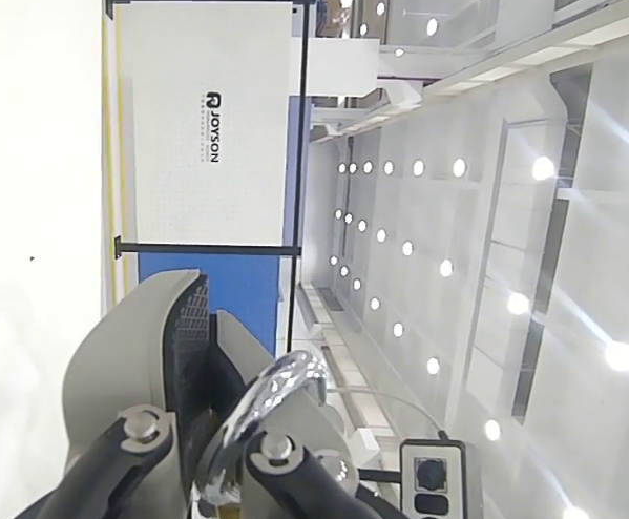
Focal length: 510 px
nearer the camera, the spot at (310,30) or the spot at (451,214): the spot at (310,30)
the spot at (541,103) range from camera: 10.4 m
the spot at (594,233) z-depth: 9.3 m
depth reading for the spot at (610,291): 8.9 m
